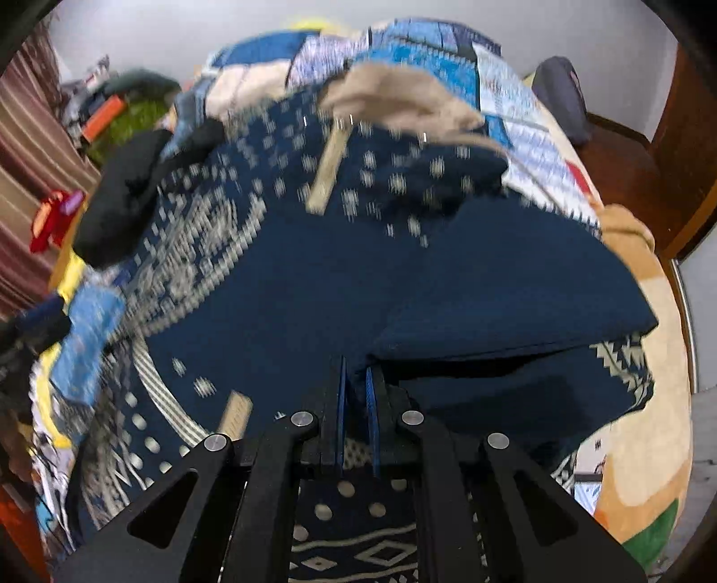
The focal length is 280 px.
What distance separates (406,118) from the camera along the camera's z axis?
223mm

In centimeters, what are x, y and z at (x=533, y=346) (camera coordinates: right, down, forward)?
(8.2, 2.2, 10.3)

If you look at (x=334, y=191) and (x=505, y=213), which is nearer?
(x=505, y=213)

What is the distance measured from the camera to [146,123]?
103.8 centimetres

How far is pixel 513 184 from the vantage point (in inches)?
8.28

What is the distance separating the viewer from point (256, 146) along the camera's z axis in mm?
240

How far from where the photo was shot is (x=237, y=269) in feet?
0.638

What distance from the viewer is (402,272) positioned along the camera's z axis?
0.572ft

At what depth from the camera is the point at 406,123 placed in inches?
8.71

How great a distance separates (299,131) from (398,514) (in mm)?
276

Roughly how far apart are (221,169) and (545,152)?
388mm

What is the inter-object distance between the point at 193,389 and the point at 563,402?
20.7 cm

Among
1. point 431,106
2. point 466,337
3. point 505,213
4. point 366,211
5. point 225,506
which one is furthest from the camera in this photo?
point 431,106

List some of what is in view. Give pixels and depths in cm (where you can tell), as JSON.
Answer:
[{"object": "dark bag", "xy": [560, 98]}, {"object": "garment", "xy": [493, 287], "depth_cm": 12.4}]

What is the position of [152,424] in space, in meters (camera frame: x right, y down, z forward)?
(-0.127, 0.082, 0.131)

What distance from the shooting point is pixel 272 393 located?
0.467 feet

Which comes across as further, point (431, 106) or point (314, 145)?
point (431, 106)

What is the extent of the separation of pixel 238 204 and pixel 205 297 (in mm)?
87
